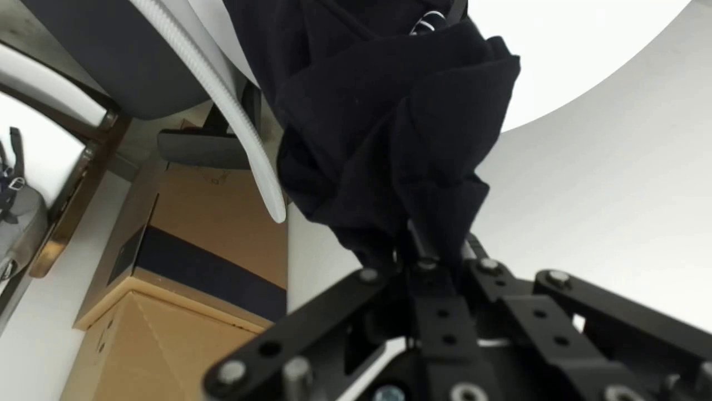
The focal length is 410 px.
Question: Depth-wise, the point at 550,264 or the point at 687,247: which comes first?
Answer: The point at 687,247.

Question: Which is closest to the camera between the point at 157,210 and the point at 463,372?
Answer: The point at 463,372.

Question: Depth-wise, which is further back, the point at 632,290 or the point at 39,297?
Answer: The point at 39,297.

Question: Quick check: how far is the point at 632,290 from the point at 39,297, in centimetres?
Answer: About 156.6 cm.

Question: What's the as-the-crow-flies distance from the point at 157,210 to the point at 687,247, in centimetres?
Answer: About 134.8 cm.

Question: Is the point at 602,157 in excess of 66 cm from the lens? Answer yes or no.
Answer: Yes.

